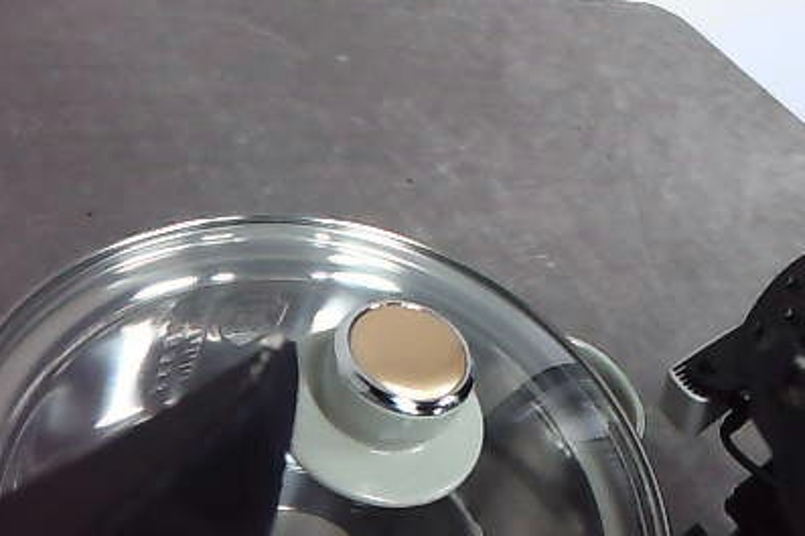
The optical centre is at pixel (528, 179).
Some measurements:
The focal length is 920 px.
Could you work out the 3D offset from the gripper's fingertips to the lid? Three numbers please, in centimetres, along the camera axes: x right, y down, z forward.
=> [-14.5, 3.5, 18.4]
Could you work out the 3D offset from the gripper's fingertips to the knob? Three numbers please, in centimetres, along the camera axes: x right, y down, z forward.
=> [-3.6, 2.8, 14.7]
